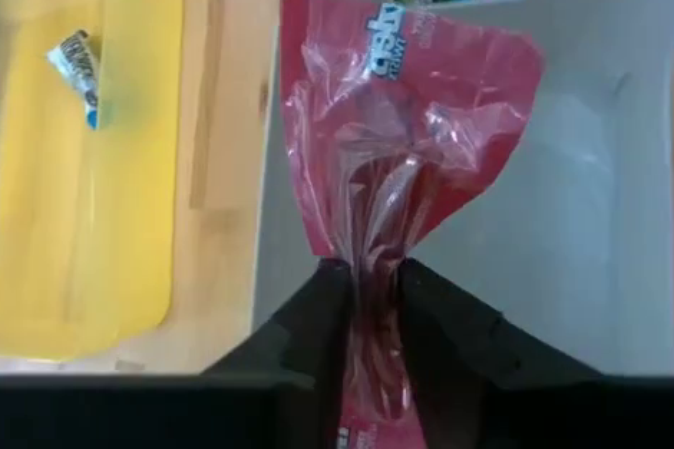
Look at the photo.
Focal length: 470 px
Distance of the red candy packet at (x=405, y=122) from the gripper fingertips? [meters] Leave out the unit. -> 0.037
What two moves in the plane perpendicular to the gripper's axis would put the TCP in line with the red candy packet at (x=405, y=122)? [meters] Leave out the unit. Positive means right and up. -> (0.007, 0.035)
